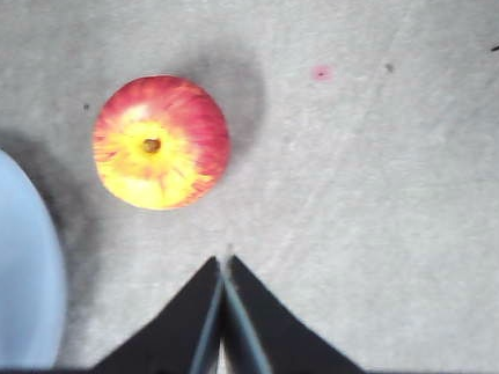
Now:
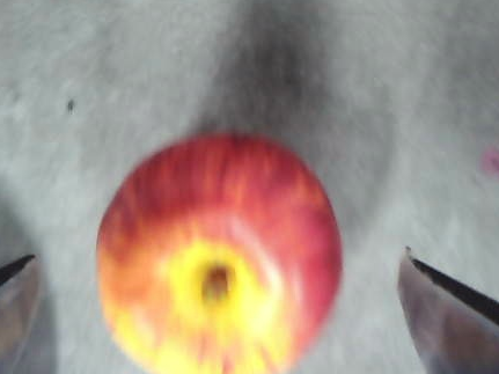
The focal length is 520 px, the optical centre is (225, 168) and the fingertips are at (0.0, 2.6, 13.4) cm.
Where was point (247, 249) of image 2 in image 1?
[161, 121]
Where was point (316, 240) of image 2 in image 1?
[196, 108]
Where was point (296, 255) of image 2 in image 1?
[186, 117]
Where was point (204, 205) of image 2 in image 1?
[135, 102]
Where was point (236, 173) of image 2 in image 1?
[149, 83]
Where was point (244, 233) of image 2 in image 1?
[157, 111]
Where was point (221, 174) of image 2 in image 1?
[141, 86]
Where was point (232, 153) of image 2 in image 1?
[148, 78]
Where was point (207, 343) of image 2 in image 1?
[149, 173]
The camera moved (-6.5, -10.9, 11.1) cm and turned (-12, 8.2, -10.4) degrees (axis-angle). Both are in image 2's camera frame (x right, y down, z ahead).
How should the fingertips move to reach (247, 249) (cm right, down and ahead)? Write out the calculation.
Same point in image 1: (161, 121)
Lens distortion: small
With the camera's turn undone = (161, 121) rotated by (12, -8.2, 10.4) degrees = (100, -14)
Disparity in y = -14 - 249 = -263 px
Pixels from centre = -14 - 168 = -182 px
Depth = (focal length · move down - pixels from centre · move ahead) / disparity = (520 · (-10.9) - (-182) · 11.1) / (-263) = (-5668 - (-2020.2)) / (-263) = -3647.8 / (-263) = 13.9 cm
Right of the camera = (x - centre x) · depth / focal length = (247 - 225) · 13.9 / 520 = 0.6 cm
Down from the camera = (y - centre y) · depth / focal length = (249 - 168) · 13.9 / 520 = 2.2 cm
Offset = (right, down, depth) - fingertips = (0.6, 2.2, 13.9) - (0.0, 2.6, 13.4) = (0.6, -0.4, 0.5) cm
Between the fingers? maybe
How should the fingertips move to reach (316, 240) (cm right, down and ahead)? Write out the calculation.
Same point in image 1: (196, 108)
Lens distortion: small
With the camera's turn undone = (196, 108) rotated by (12, -8.2, 10.4) degrees = (140, -20)
Disparity in y = -20 - 240 = -260 px
Pixels from centre = -20 - 168 = -188 px
Depth = (focal length · move down - pixels from centre · move ahead) / disparity = (520 · (-10.9) - (-188) · 11.1) / (-260) = (-5668 - (-2086.8)) / (-260) = -3581.2 / (-260) = 13.8 cm
Right of the camera = (x - centre x) · depth / focal length = (316 - 225) · 13.8 / 520 = 2.4 cm
Down from the camera = (y - centre y) · depth / focal length = (240 - 168) · 13.8 / 520 = 1.9 cm
Offset = (right, down, depth) - fingertips = (2.4, 1.9, 13.8) - (0.0, 2.6, 13.4) = (2.4, -0.7, 0.4) cm
Between the fingers? maybe
